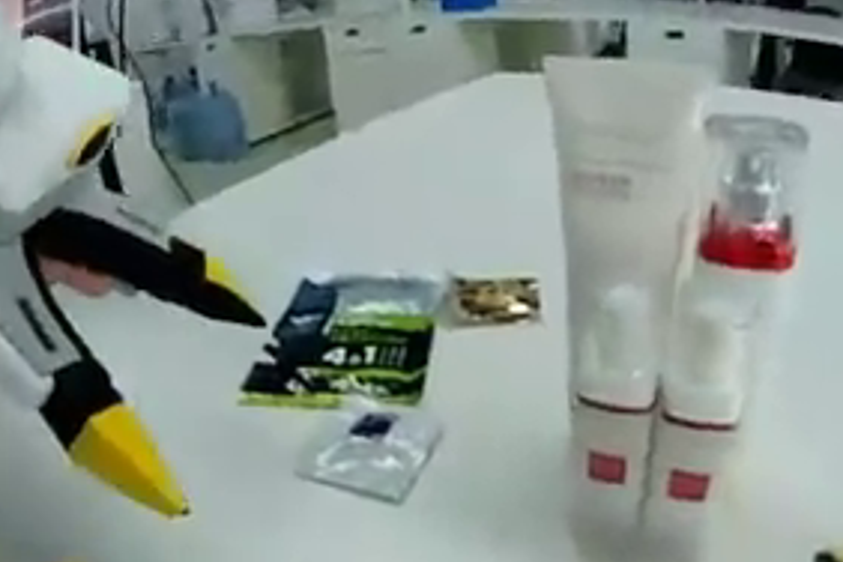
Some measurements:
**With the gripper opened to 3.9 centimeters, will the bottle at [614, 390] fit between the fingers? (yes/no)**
yes

